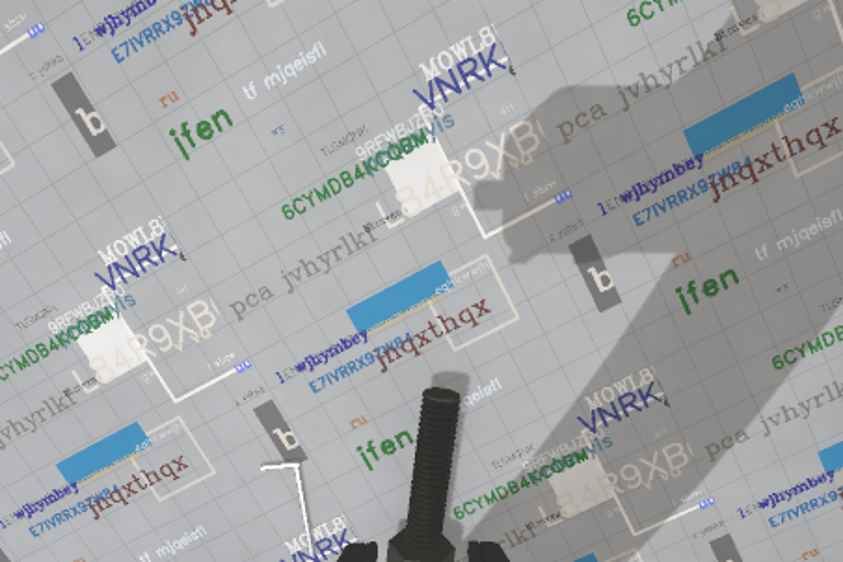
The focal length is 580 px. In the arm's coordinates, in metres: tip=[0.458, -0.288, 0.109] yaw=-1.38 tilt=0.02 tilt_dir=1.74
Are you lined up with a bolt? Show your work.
Bolt: pixel (421, 540)
Spot straight below the gripper: (425, 360)
Gap right in the image: about -0.004 m
Gap up in the image: about -0.089 m
Image right, in the arm's axes = (cos(yaw), sin(yaw)) = (cos(-1.38), sin(-1.38)) = (0.190, -0.982)
Image up, in the arm's axes = (-sin(yaw), cos(yaw)) = (0.982, 0.190)
Move = gap right * image right + gap up * image up = -0.004 * (0.190, -0.982) + (-0.089) * (0.982, 0.190) = (-0.088, -0.013) m
Goal = tip + move = (0.458, -0.288) + (-0.088, -0.013) = (0.370, -0.301) m
Distance to move = sqrt((-0.088)^2 + (-0.013)^2) = 0.089 m
Lined up (within 0.02 m)? 0.089 >= 0.02, so no
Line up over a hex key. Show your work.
Hex key: pixel (300, 494)
Spot straight below the gripper: (425, 360)
Gap right in the image: about -0.069 m
Gap up in the image: about -0.074 m
Image right, in the arm's axes = (cos(yaw), sin(yaw)) = (cos(-1.38), sin(-1.38)) = (0.190, -0.982)
Image up, in the arm's axes = (-sin(yaw), cos(yaw)) = (0.982, 0.190)
Move = gap right * image right + gap up * image up = -0.069 * (0.190, -0.982) + (-0.074) * (0.982, 0.190) = (-0.086, 0.054) m
Goal = tip + move = (0.458, -0.288) + (-0.086, 0.054) = (0.372, -0.234) m
Distance to move = sqrt((-0.086)^2 + 0.054^2) = 0.102 m
Lined up before the move (within 0.02 m)? 0.102 >= 0.02, so no
